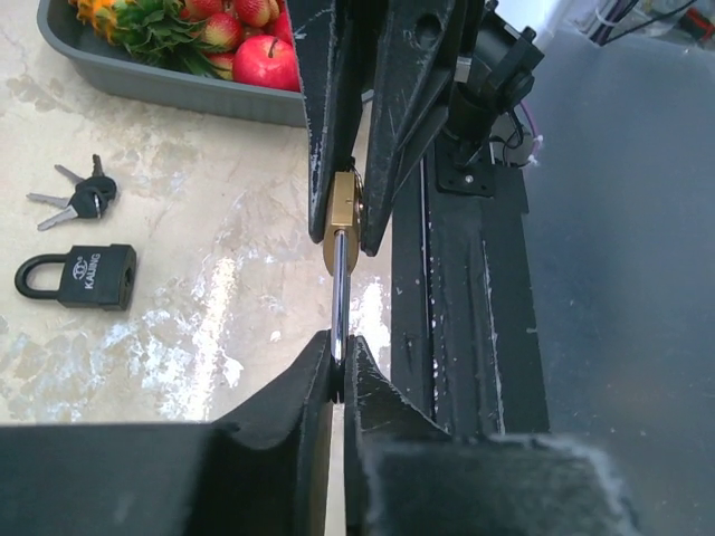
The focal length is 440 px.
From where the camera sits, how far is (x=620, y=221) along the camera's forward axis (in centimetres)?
53.3

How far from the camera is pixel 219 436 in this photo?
3.5cm

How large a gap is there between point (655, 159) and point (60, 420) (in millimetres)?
743

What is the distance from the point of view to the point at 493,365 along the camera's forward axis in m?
0.419

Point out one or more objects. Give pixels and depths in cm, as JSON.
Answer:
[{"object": "black padlock", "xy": [78, 277], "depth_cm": 35.3}]

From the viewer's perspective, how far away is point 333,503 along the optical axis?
0.053 meters

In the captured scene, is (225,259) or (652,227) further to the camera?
(652,227)

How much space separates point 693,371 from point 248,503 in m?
0.559

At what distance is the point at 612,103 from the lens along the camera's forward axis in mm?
635

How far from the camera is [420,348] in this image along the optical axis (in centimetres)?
41.7

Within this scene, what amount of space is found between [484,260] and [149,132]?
0.382m

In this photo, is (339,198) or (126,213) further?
(126,213)

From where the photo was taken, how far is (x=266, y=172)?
467 millimetres

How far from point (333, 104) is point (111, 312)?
0.318 m

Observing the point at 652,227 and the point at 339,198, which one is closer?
the point at 339,198

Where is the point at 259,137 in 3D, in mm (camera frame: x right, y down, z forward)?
(-117, -149, 484)

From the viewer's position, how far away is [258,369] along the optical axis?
377 mm

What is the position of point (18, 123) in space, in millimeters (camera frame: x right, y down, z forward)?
(-345, -148, 429)
